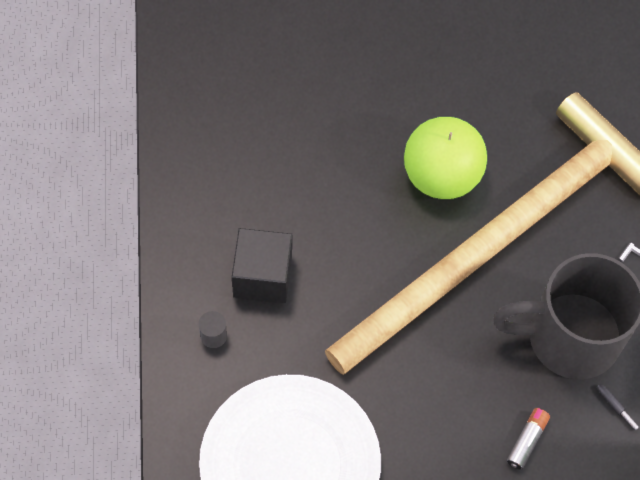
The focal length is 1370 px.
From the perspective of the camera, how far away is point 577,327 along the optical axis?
1.13 metres

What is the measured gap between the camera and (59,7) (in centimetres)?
210.9

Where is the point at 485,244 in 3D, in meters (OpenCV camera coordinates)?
(0.138, 0.004, 1.141)

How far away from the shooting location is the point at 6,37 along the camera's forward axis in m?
2.08

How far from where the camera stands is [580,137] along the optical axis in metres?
1.21

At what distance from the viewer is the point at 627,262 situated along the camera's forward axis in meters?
1.17

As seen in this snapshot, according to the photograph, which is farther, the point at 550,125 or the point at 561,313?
the point at 550,125

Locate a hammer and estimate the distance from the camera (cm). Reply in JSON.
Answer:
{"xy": [498, 230], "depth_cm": 114.7}

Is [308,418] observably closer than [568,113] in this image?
Yes

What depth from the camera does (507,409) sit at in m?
1.11

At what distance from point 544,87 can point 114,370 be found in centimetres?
84.9

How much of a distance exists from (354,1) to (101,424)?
2.609ft

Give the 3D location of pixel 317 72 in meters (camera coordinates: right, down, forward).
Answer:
(-0.002, -0.152, 1.239)

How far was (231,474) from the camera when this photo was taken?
107.0cm

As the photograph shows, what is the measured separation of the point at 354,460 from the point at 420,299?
144mm

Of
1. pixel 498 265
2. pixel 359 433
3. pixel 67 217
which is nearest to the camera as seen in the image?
pixel 359 433

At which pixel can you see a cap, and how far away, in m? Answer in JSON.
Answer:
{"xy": [212, 329], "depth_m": 1.102}

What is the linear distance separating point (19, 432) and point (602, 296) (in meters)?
0.96

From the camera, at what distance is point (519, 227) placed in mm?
1153
